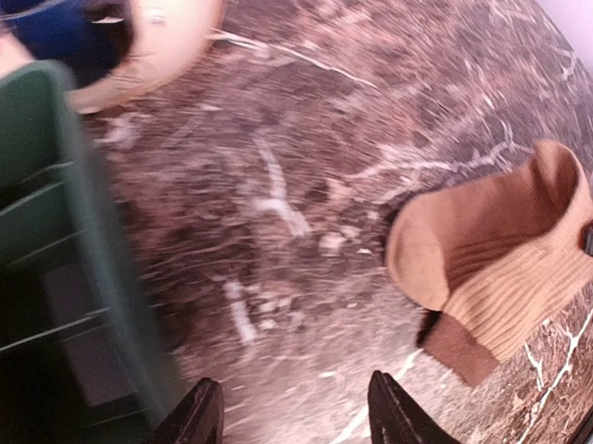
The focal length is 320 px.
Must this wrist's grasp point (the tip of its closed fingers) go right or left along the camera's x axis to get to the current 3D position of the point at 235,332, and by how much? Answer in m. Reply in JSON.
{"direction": "left", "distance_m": 0.033}

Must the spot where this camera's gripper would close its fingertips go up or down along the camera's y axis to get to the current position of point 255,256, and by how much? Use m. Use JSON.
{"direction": "up", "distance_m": 0.032}

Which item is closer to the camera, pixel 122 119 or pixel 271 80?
pixel 122 119

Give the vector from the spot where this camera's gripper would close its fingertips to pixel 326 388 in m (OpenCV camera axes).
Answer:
(0.021, 0.050, 0.088)

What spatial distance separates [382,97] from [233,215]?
0.15m

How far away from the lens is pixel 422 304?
7.65 inches

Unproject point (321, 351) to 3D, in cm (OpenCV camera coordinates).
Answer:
(2.0, 7.9, 18.3)

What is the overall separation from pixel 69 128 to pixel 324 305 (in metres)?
0.17

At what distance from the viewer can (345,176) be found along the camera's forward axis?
210 mm

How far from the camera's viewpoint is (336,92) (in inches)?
8.80

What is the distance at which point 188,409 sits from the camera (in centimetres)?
6.7

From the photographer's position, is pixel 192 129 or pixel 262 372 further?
pixel 192 129

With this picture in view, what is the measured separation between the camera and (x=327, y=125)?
0.22 metres

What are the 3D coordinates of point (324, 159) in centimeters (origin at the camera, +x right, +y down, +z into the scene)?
(2.4, -4.3, 21.0)

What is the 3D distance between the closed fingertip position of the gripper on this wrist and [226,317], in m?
0.10

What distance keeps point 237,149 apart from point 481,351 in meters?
0.22

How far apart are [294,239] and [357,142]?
83mm

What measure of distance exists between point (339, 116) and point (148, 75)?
0.14m

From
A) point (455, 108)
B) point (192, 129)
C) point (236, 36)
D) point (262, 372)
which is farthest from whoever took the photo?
point (455, 108)

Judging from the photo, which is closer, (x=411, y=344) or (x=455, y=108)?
(x=411, y=344)

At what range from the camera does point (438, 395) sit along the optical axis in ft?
0.62

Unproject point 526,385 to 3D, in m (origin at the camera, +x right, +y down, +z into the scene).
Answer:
(0.211, 0.144, 0.202)

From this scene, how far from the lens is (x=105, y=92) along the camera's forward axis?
0.18 meters

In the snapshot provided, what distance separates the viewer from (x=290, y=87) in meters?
0.22

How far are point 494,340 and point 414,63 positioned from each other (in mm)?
237

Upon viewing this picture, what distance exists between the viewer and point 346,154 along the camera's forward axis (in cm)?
21.3

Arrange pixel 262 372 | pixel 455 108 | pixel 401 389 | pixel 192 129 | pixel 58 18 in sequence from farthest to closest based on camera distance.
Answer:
1. pixel 455 108
2. pixel 192 129
3. pixel 262 372
4. pixel 58 18
5. pixel 401 389
